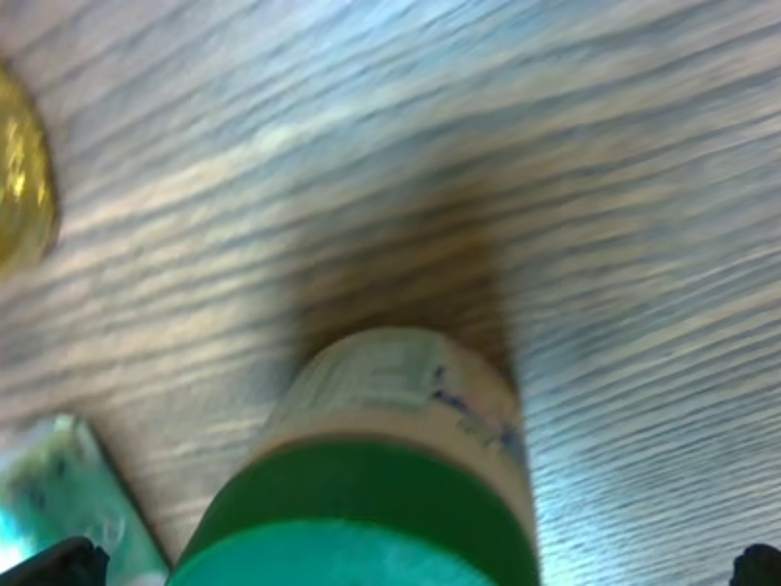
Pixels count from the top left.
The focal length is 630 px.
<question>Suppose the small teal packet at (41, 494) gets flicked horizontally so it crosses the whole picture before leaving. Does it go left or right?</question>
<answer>Right</answer>
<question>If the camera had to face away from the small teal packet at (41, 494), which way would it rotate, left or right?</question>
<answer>Right</answer>
